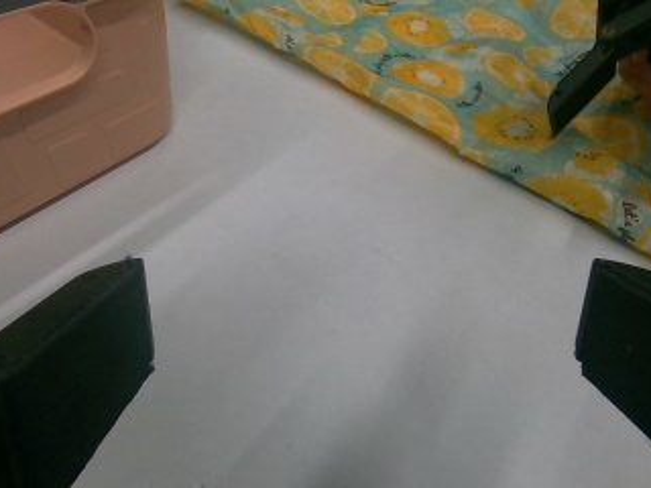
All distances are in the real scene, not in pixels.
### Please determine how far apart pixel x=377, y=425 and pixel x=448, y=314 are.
5.4cm

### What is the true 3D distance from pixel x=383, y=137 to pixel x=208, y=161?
9.3cm

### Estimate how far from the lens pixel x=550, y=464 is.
14.2cm

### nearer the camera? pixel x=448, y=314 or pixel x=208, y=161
Pixel x=448, y=314

